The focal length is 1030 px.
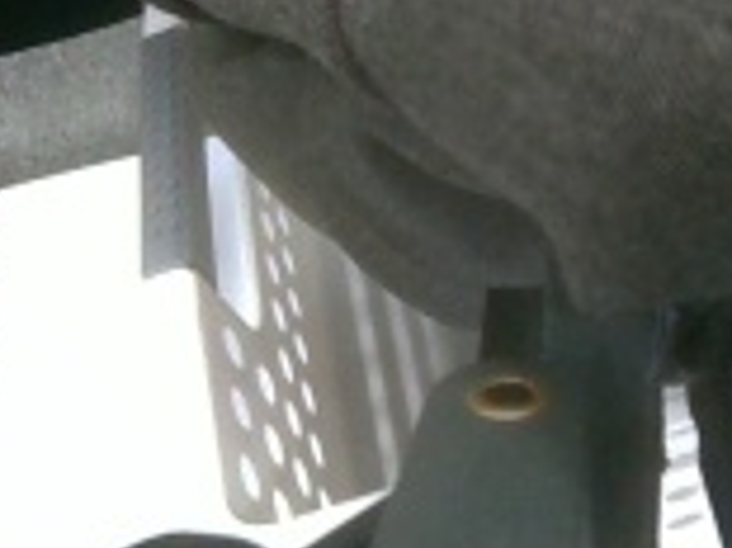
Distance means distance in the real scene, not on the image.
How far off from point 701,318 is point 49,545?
0.749 ft

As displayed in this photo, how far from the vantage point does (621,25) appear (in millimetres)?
62

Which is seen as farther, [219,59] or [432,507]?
[219,59]

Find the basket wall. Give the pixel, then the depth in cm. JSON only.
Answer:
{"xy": [266, 295], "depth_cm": 25.0}

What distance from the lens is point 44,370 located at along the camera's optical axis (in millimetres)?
313

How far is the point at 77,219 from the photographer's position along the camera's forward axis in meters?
0.347

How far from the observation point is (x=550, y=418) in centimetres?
7.2

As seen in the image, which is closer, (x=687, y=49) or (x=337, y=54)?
(x=687, y=49)

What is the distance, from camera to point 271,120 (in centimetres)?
11.0

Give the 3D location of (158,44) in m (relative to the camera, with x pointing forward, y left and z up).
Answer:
(0.259, 0.049, 0.056)

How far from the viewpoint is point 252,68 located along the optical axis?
10.3 cm

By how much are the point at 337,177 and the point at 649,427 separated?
1.75 inches

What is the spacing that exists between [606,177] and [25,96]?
1519 millimetres

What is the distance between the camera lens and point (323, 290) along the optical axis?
290 mm

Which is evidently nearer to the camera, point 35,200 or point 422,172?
point 422,172

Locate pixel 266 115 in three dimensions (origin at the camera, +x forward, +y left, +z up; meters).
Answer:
(0.110, 0.010, 0.017)

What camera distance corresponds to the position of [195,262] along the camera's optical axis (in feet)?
0.697
